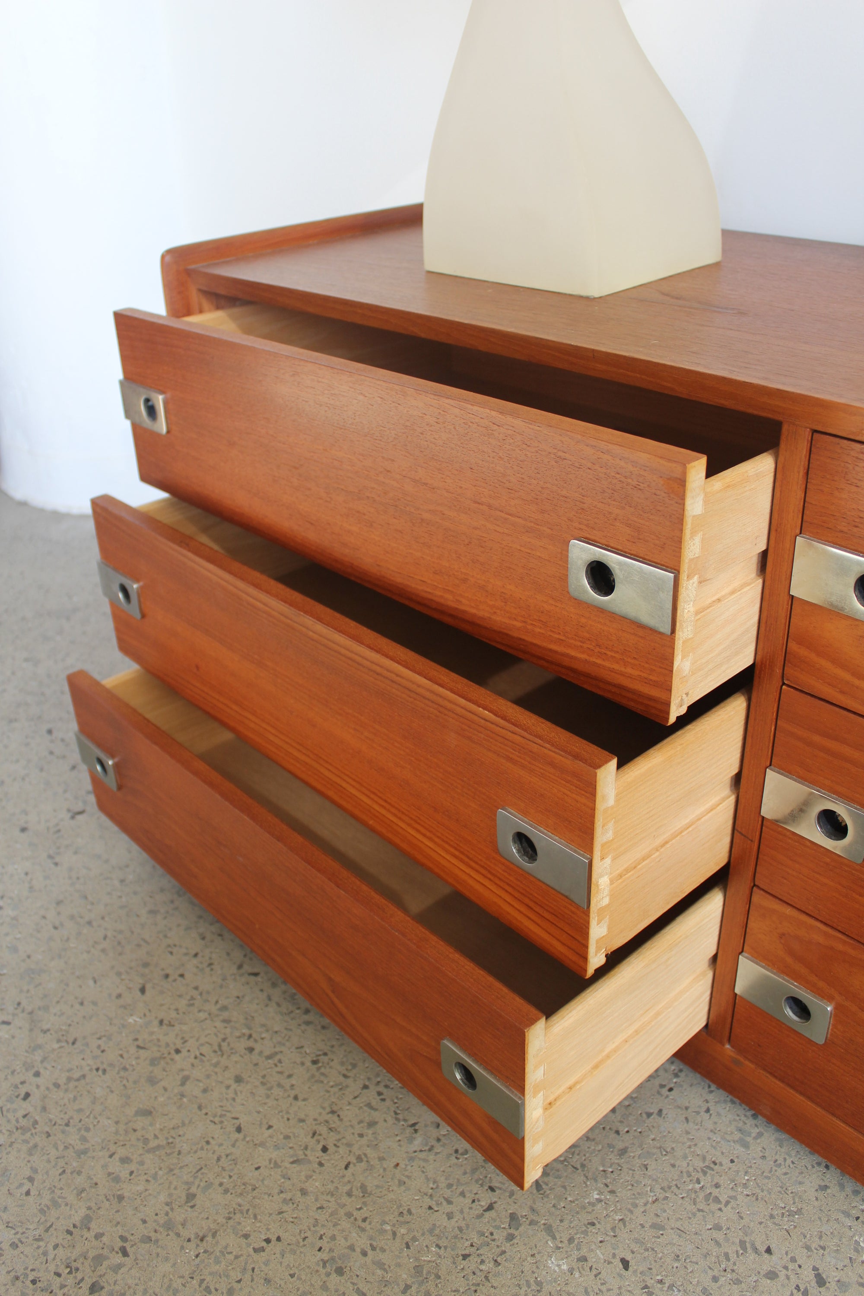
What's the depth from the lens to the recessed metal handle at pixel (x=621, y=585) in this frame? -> roughly 93.8 centimetres
